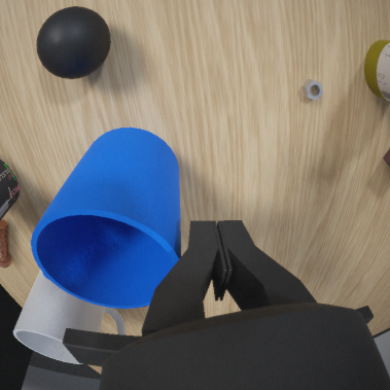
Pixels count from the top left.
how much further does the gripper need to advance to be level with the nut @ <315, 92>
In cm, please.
7cm forward.
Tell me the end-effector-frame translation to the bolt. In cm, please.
20cm to the left, 9cm down and 7cm forward, relative to the hand.
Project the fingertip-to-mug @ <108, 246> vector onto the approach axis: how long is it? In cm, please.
I'd say 4cm.
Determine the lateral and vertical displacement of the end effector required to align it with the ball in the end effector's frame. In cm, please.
7cm to the left and 8cm up.
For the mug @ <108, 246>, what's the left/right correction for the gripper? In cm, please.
It comes to 6cm to the left.
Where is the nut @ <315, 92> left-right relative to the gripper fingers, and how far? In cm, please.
Looks like 8cm to the right.
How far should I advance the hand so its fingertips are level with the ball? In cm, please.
It's 4cm.
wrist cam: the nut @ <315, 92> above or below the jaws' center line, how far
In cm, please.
Looks like 6cm up.
